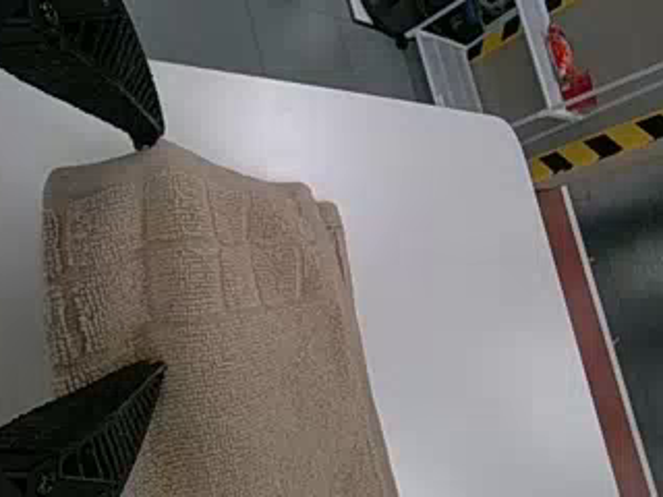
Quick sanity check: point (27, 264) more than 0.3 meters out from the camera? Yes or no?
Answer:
No.
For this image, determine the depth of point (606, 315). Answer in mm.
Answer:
2797 millimeters.
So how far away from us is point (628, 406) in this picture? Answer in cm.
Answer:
266.8 centimeters.
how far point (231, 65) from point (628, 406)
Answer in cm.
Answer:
291.9 centimeters.
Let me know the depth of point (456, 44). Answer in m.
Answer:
2.062 meters.
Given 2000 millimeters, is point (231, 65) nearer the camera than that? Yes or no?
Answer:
Yes.
